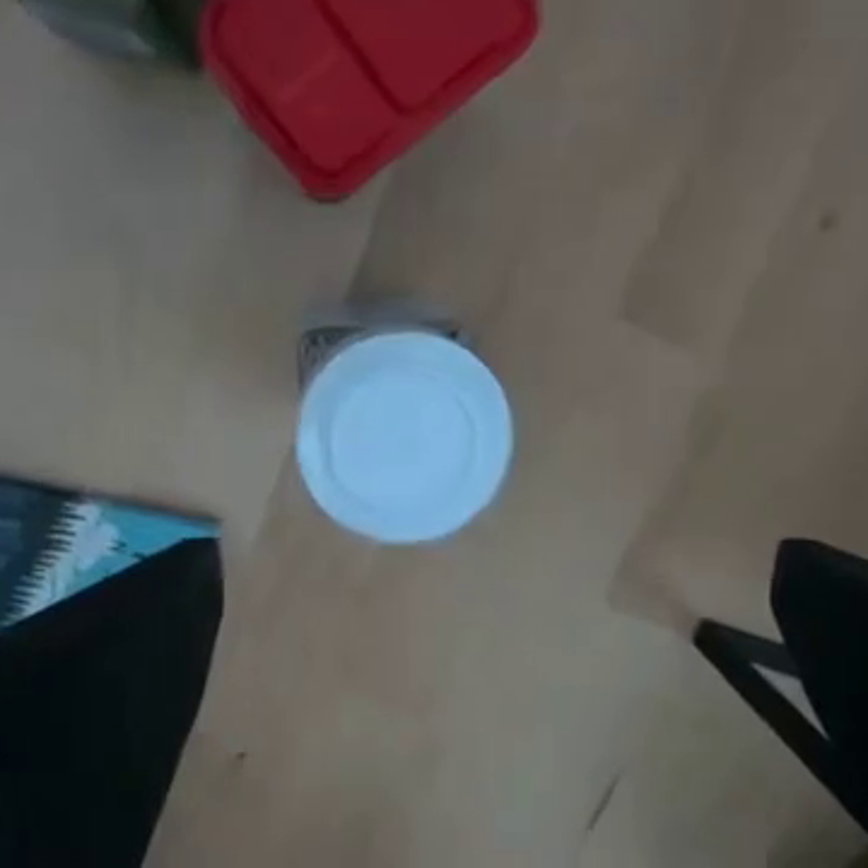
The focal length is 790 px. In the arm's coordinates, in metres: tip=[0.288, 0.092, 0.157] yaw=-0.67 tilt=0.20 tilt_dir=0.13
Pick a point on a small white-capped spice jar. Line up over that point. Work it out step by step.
Small white-capped spice jar: at (403, 435)
Going straight down, the gripper lands at: (436, 473)
Offset right in the image ≈ -0.006 m
Offset up in the image ≈ 0.008 m
Image right, in the arm's axes = (cos(yaw), sin(yaw)) = (cos(-0.67), sin(-0.67)) = (0.784, -0.621)
Image up, in the arm's axes = (-sin(yaw), cos(yaw)) = (0.621, 0.784)
Move = offset right × image right + offset up × image up = -0.006 × (0.784, -0.621) + 0.008 × (0.621, 0.784) = (0.000, 0.010) m
Target = tip + move = (0.288, 0.092) + (0.000, 0.010) = (0.288, 0.102) m
Distance to move = √(0.000² + 0.010²) = 0.010 m
Lined up before moving (within 0.02 m)? 0.010 < 0.02, so yes
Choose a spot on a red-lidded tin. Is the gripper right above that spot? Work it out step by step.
Red-lidded tin: at (365, 88)
Going straight down, the gripper lands at: (436, 473)
Offset right in the image ≈ -0.012 m
Offset up in the image ≈ 0.078 m
Image right, in the arm's axes = (cos(yaw), sin(yaw)) = (cos(-0.67), sin(-0.67)) = (0.784, -0.621)
Image up, in the arm's axes = (-sin(yaw), cos(yaw)) = (0.621, 0.784)
Move = offset right × image right + offset up × image up = -0.012 × (0.784, -0.621) + 0.078 × (0.621, 0.784) = (0.039, 0.069) m
Target = tip + move = (0.288, 0.092) + (0.039, 0.069) = (0.327, 0.161) m
Distance to move = √(0.039² + 0.069²) = 0.079 m
Lined up (within 0.02 m)? 0.079 ≥ 0.02, so no
